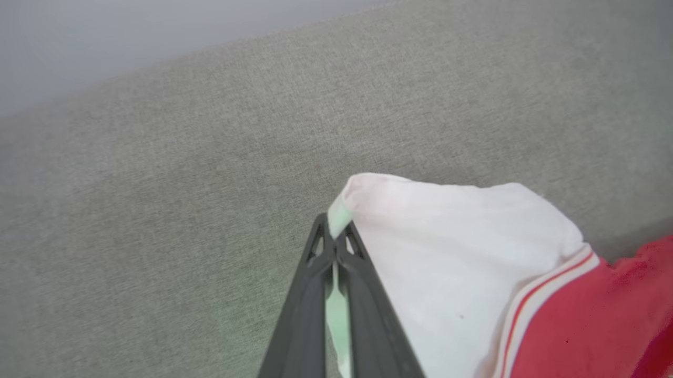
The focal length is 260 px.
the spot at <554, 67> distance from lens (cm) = 21
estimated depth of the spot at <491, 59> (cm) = 21
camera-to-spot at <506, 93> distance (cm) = 22
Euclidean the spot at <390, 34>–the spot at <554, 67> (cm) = 14
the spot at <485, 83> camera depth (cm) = 21
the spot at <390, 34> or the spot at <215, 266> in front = spot at <215, 266>
